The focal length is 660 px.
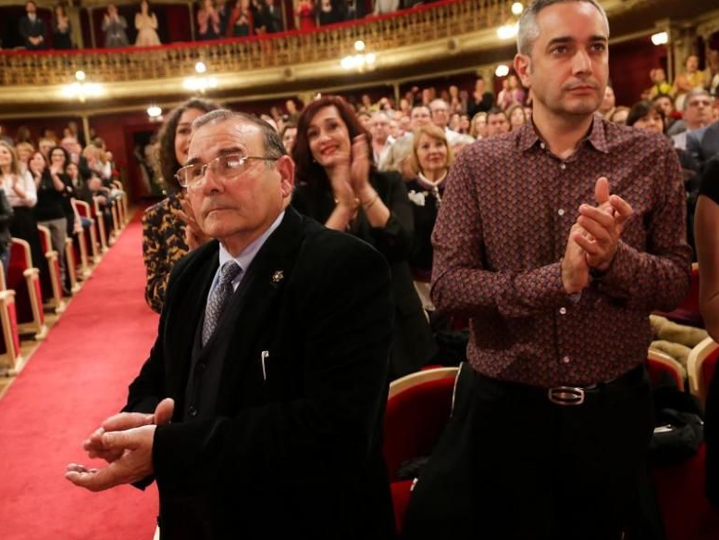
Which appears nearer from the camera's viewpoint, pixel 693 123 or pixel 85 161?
pixel 693 123

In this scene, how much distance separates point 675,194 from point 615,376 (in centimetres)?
38

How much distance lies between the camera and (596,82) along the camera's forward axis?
1.34 metres

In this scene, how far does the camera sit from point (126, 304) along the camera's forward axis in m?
6.30

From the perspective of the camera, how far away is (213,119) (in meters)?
1.32

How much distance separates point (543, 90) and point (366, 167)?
86 centimetres

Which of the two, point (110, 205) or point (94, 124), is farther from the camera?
point (94, 124)

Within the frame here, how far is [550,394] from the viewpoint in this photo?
133cm

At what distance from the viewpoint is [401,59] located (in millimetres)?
13920

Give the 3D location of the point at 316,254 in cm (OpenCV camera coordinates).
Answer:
(-8, -3, 122)

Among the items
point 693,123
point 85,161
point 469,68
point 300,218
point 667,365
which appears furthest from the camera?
point 469,68

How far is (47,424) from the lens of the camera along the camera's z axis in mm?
3655

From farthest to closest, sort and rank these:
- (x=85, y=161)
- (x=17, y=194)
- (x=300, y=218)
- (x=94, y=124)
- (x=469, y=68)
(x=94, y=124)
(x=469, y=68)
(x=85, y=161)
(x=17, y=194)
(x=300, y=218)

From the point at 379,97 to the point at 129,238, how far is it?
7.84 meters

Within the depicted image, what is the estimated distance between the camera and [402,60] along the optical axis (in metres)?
13.9

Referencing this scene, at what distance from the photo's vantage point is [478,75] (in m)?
13.9

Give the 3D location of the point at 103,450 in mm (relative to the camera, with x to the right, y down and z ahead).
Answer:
(-444, 312, 1140)

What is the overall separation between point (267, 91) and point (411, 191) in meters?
13.6

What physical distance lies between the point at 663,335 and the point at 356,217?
133 cm

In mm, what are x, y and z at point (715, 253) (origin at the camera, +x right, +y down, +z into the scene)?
(687, -32, 1297)

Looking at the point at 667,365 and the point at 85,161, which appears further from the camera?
the point at 85,161

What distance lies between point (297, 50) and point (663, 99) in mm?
10684

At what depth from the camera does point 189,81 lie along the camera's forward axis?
15.1 metres
